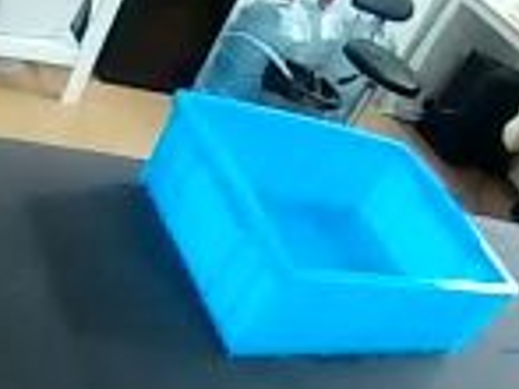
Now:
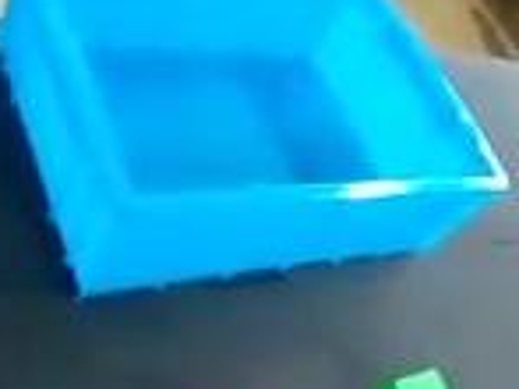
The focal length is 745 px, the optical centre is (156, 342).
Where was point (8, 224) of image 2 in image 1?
[172, 300]
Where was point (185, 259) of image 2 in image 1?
[306, 330]
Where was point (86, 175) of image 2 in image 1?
[249, 257]
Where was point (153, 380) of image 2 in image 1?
out of view
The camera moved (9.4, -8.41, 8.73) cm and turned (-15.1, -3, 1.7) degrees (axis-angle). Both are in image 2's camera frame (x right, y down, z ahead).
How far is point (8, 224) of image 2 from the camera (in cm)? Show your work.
Match in image 1: (172, 300)
Lens distortion: small
With the camera's turn undone = (172, 300) rotated by (15.1, 3, -1.7) degrees = (209, 94)
Disparity in x = 209 − 8 = 201 px
Pixels from centre = 209 − 156 = 53 px
Depth = (focal length × move right − pixels from centre × move ahead) / disparity = (745 × 9.4 − 53 × 8.73) / 201 = (7003 − 462.69) / 201 = 6540.31 / 201 = 32.5 cm
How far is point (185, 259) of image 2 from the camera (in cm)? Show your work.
Match in image 1: (306, 330)
Lens distortion: small
With the camera's turn undone = (306, 330) rotated by (15.1, 3, -1.7) degrees = (351, 121)
Disparity in x = 351 − 185 = 166 px
Pixels from centre = 351 − 156 = 195 px
Depth = (focal length × move right − pixels from centre × move ahead) / disparity = (745 × 9.4 − 195 × 8.73) / 166 = (7003 − 1702.35) / 166 = 5300.65 / 166 = 31.9 cm
